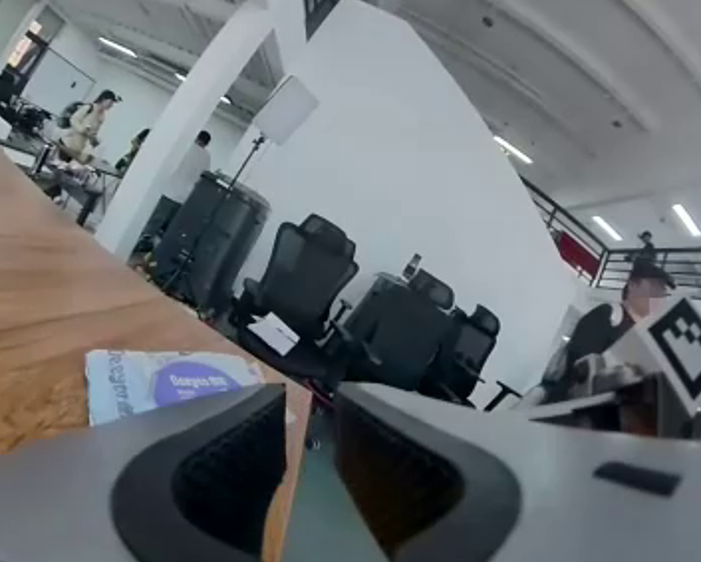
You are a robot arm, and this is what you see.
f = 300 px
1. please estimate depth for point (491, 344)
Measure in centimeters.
240.3 centimeters
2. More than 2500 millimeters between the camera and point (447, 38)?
yes
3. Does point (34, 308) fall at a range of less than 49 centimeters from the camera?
yes
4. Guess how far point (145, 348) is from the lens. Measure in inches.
12.6 inches
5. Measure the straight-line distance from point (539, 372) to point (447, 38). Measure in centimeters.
631.8 centimeters
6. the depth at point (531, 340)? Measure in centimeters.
317.9 centimeters
